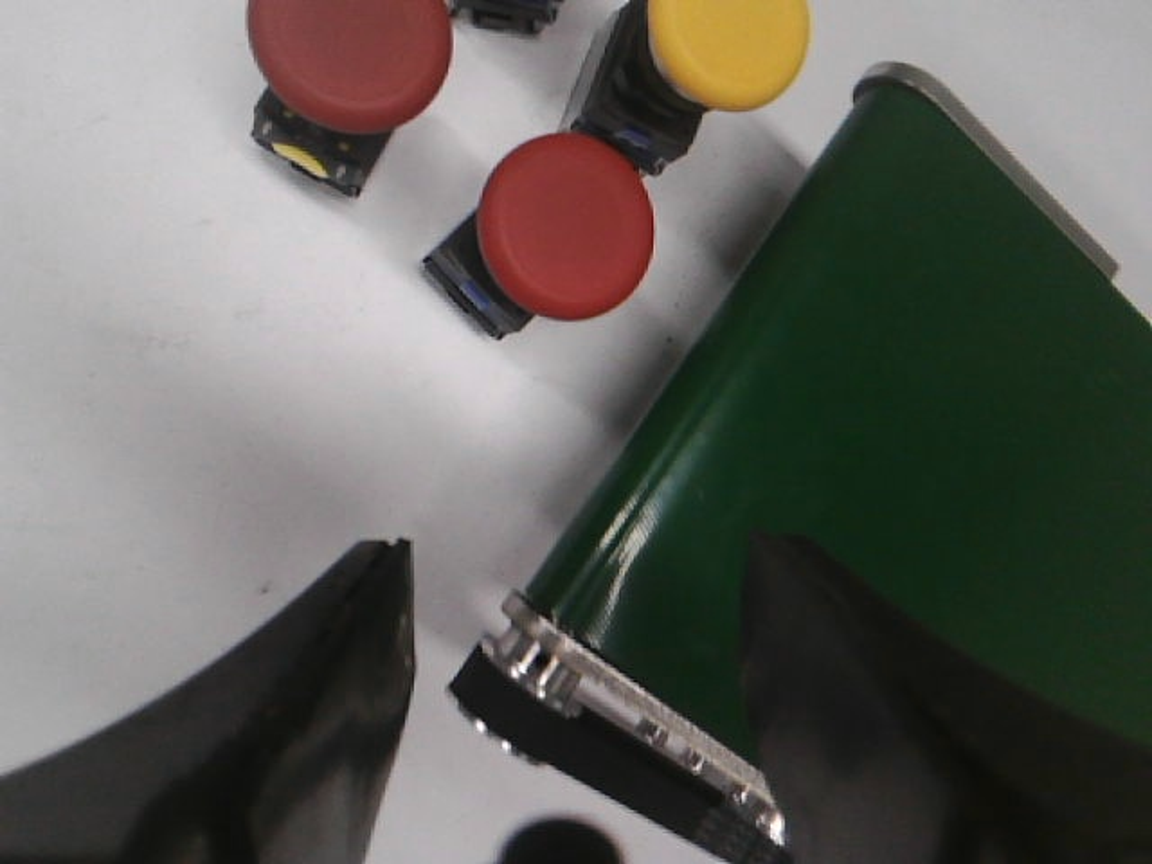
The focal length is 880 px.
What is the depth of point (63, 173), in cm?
22.1
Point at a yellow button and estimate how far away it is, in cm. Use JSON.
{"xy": [729, 54], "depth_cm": 19.6}
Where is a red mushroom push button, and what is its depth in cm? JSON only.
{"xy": [553, 243], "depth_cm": 18.2}
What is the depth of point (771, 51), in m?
0.198
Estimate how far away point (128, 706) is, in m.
0.228
